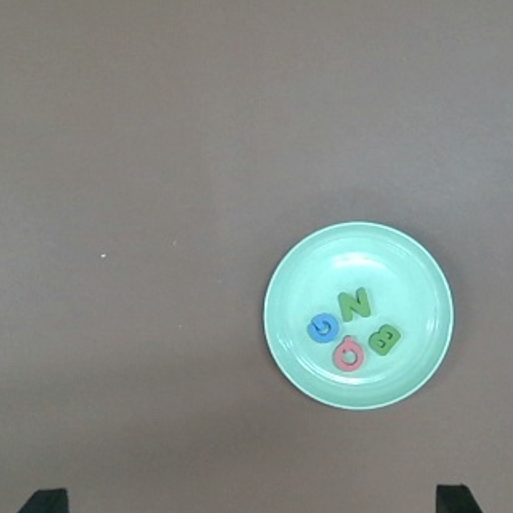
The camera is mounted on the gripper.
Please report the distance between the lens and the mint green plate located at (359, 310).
67.5 cm.
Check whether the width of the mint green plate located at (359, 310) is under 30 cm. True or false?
True.
